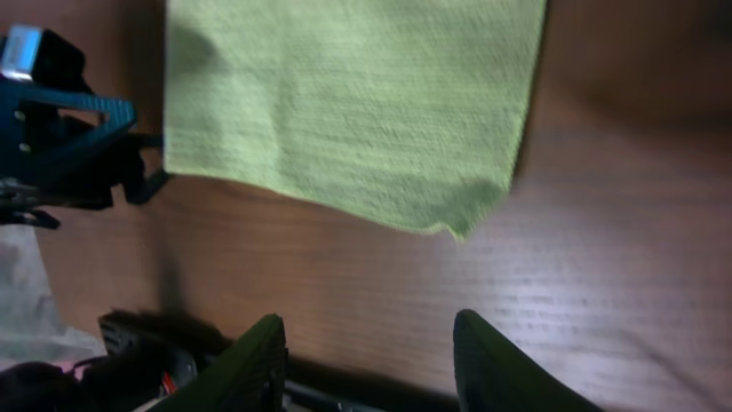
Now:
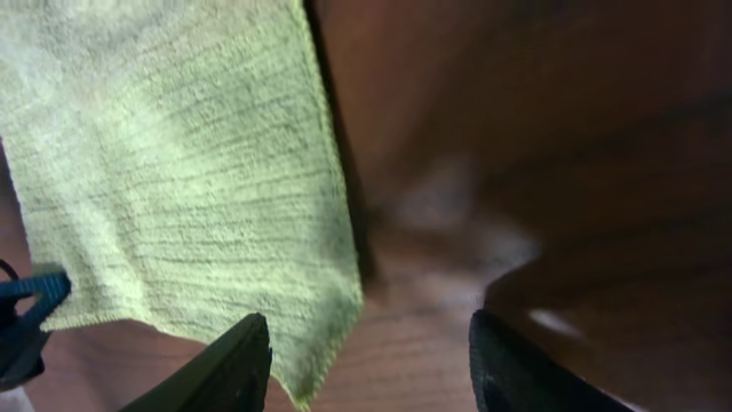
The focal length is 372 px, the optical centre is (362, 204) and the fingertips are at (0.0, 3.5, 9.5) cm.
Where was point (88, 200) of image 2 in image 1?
[246, 72]
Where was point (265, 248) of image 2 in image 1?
[430, 140]
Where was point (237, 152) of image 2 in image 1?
[444, 67]
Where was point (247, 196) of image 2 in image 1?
[432, 100]
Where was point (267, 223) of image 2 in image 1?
[440, 123]
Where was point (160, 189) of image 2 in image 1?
[339, 78]
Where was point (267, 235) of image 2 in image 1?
[436, 131]
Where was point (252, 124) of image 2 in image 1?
[466, 49]
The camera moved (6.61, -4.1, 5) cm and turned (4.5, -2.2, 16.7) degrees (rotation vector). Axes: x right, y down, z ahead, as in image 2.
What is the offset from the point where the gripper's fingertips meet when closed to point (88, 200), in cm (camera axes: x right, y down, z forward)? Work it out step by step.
Same point in image 1: (246, 72)
Lens distortion: small
With the camera's turn undone = (246, 72) rotated by (-4.5, 2.2, -16.7) degrees = (236, 140)
Disparity in x = 236 − 88 = 148 px
Pixels from centre = 236 − 362 = -126 px
Depth = (focal length × move right − pixels from centre × move ahead) / disparity = (372 × 6.61 − (-126) × 5) / 148 = (2458.92 − (-630)) / 148 = 3088.92 / 148 = 20.9 cm
Right of the camera ≈ -15.6 cm
Down from the camera ≈ -0.2 cm
Offset = (right, down, depth) − fingertips = (-15.6, -0.2, 20.9) − (0.0, 3.5, 9.5) = (-15.6, -3.7, 11.4) cm
Between the fingers? no
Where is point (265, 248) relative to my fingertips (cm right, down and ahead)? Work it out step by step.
Same point in image 1: (430, 140)
Lens distortion: small
With the camera's turn undone = (430, 140) rotated by (-4.5, 2.2, -16.7) degrees = (427, 150)
Disparity in x = 427 − 265 = 162 px
Pixels from centre = 427 − 362 = 65 px
Depth = (focal length × move right − pixels from centre × move ahead) / disparity = (372 × 6.61 − 65 × 5) / 162 = (2458.92 − 325) / 162 = 2133.92 / 162 = 13.2 cm
Right of the camera = (x − centre x) × depth / focal length = (265 − 362) × 13.2 / 372 = -3.4 cm
Down from the camera = (y − centre y) × depth / focal length = (248 − 204) × 13.2 / 372 = 1.6 cm
Offset = (right, down, depth) − fingertips = (-3.4, 1.6, 13.2) − (0.0, 3.5, 9.5) = (-3.4, -1.9, 3.7) cm
Between the fingers? no
